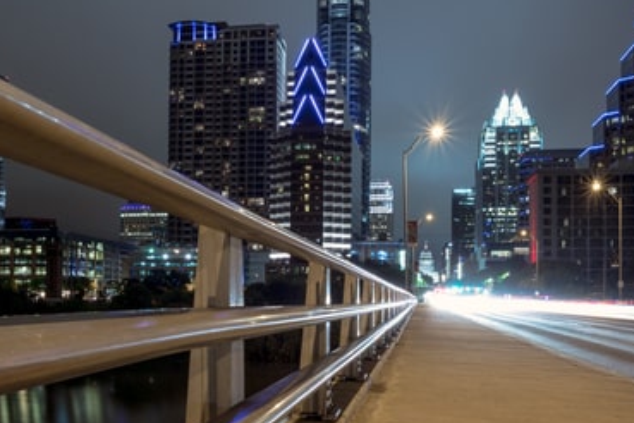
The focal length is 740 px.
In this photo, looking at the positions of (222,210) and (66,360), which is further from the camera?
(222,210)

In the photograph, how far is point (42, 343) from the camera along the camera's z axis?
1.19m

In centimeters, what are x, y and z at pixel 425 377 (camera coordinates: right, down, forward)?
(114, 179, 805)

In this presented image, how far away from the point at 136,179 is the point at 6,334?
67 cm

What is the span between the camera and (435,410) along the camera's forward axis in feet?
19.3

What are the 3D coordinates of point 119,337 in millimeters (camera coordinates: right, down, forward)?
(-410, 261, 1489)

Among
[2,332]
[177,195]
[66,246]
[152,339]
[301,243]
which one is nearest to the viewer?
[2,332]

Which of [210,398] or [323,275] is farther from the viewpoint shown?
[323,275]

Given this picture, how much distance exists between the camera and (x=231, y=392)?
2737mm

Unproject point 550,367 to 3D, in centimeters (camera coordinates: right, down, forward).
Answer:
(291, 196, 957)

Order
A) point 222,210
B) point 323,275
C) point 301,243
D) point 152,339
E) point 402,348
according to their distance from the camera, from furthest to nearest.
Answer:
point 402,348, point 323,275, point 301,243, point 222,210, point 152,339

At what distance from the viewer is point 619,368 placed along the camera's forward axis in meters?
10.2

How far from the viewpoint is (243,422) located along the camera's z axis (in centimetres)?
242

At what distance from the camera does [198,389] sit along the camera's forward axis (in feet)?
8.69

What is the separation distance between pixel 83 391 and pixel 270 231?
70121 mm

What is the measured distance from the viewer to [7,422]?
58083mm

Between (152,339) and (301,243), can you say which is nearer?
(152,339)

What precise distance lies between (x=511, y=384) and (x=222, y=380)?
5578 mm

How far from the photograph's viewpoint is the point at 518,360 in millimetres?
10435

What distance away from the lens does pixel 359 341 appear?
20.5 ft

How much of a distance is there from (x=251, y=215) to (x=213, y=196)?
0.44 m

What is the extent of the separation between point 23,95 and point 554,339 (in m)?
16.3

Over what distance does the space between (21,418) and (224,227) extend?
212 ft
